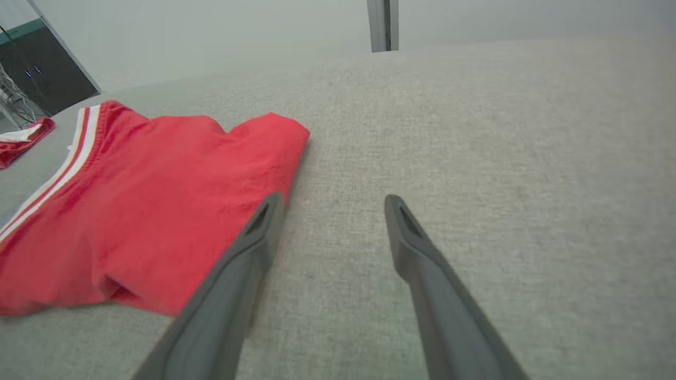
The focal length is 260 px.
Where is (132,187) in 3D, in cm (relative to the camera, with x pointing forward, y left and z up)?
(14.5, 11.6, -0.1)

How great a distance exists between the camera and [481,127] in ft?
0.593

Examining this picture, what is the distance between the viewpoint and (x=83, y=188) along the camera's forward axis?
175 millimetres

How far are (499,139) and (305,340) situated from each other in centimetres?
16.6

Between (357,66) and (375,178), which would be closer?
(375,178)

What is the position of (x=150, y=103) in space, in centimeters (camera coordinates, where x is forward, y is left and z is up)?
(35.4, 25.8, 11.5)

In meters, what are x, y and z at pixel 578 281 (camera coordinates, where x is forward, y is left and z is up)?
(0.106, -0.103, -0.041)

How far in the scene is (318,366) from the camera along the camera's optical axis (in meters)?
0.103

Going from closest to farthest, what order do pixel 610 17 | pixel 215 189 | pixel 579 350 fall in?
pixel 579 350 < pixel 215 189 < pixel 610 17

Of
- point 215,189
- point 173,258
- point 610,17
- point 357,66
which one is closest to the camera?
point 173,258

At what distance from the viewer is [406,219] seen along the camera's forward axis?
9.4 centimetres

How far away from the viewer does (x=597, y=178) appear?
137 millimetres

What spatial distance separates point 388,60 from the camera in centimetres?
30.4

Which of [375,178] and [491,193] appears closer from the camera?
[491,193]

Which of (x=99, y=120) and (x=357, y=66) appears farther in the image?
(x=357, y=66)

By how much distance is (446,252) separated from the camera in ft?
0.408

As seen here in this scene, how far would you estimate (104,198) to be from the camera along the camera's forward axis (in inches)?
5.81

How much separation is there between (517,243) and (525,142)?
0.078 metres

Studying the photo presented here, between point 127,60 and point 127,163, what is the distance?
871 mm

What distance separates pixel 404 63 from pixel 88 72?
1.105 m

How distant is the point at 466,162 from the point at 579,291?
0.277 ft

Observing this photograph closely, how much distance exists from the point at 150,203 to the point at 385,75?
9.38 inches

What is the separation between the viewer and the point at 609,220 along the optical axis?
0.120 m
